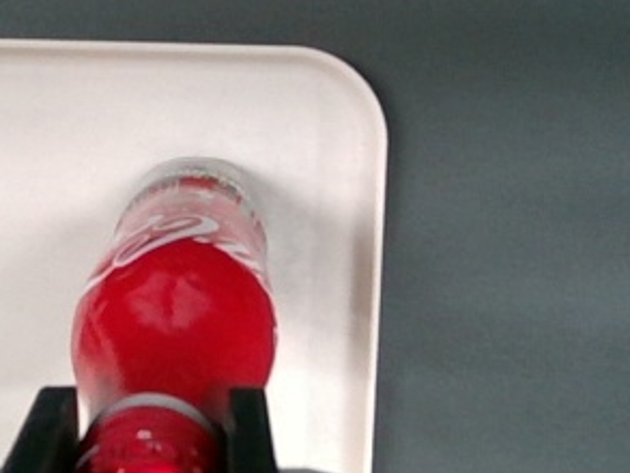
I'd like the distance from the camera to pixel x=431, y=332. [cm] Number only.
32.6

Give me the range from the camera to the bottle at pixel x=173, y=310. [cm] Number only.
16.2

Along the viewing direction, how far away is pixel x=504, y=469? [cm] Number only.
33.6

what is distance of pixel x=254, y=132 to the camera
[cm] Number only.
30.6

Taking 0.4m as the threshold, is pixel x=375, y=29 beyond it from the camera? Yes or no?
No

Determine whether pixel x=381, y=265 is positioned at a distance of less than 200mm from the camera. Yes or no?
No

